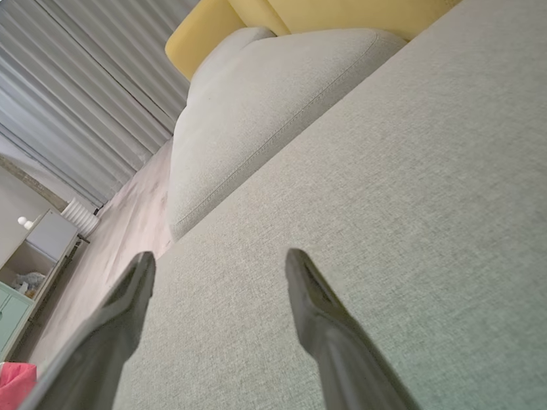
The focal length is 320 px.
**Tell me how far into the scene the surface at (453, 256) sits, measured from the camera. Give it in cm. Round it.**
About 18 cm

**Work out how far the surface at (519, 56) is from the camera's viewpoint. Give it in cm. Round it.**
About 25 cm

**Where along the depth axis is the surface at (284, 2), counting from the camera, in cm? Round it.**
About 122 cm

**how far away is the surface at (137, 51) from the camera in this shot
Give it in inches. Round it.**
About 127 in

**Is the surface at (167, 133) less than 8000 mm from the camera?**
Yep

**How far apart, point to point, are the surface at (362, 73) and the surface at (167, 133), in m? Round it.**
About 3.37 m

